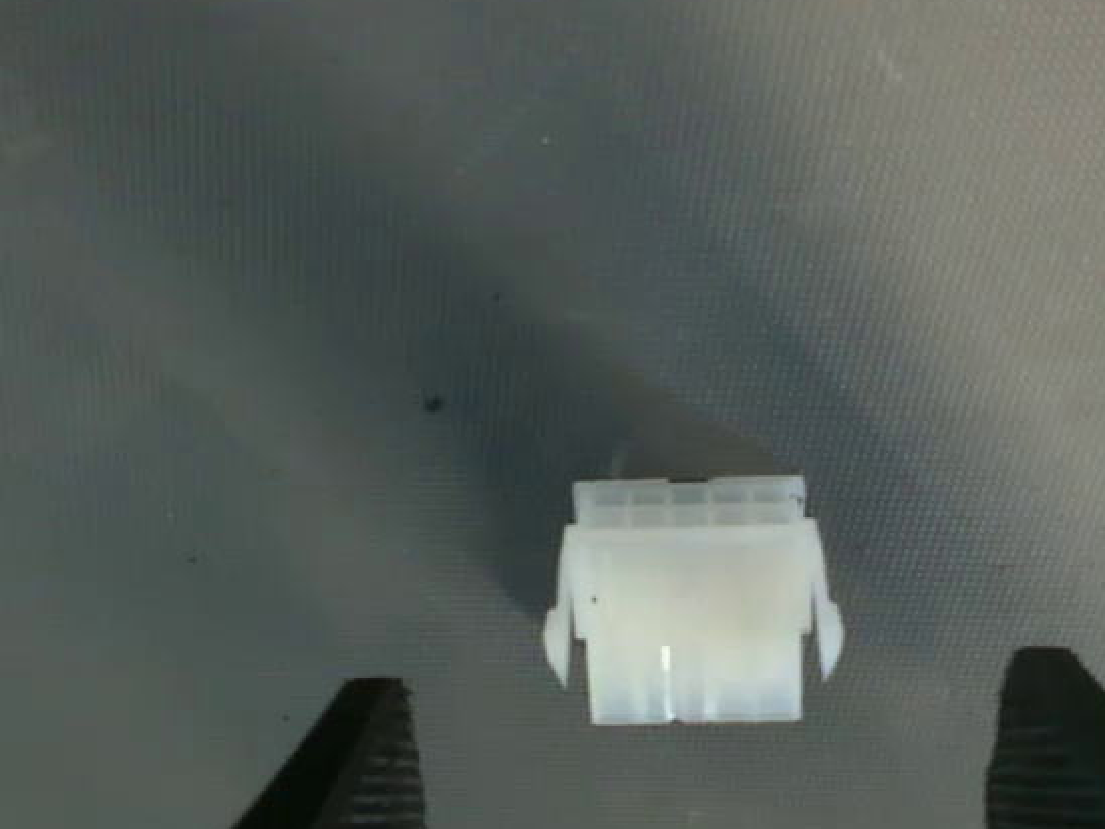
### Jaw opening for the white terminal? No need to be exact. Write numbers in words.
Three centimetres.

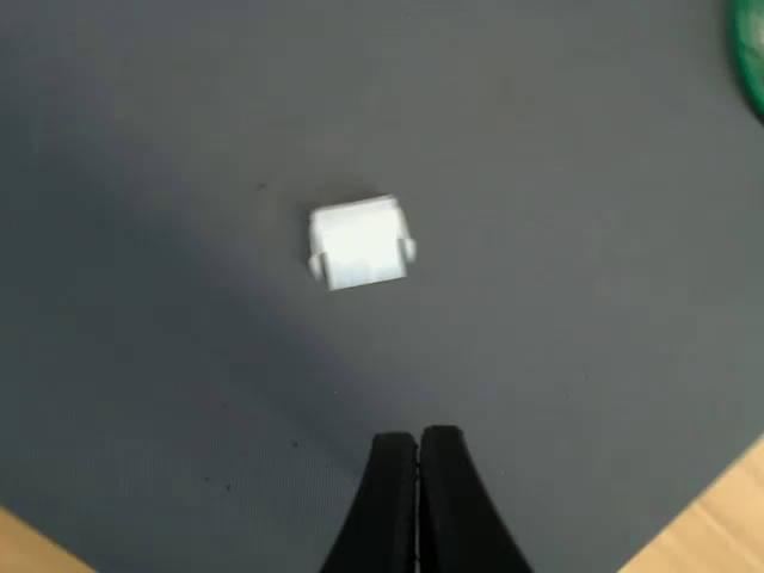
### Jaw opening for the tiny white terminal? No need to be exact. Write numbers in words.
Three centimetres.

